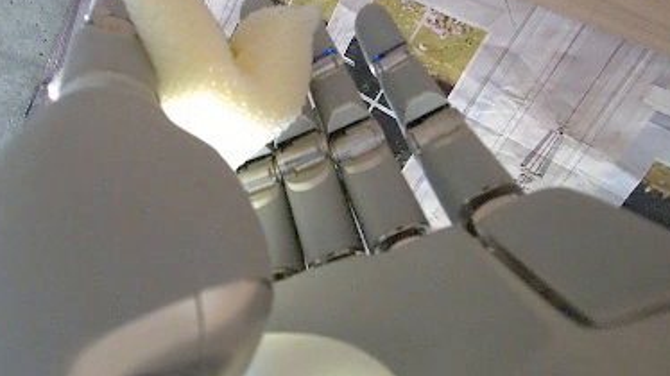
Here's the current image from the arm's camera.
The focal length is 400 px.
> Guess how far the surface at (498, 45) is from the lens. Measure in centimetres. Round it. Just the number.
50
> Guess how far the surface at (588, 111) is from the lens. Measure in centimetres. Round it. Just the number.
47
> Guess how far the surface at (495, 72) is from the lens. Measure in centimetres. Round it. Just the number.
50
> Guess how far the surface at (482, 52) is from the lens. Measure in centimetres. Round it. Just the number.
50
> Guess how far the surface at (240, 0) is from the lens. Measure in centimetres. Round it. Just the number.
62
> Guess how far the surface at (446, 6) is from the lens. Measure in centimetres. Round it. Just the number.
52
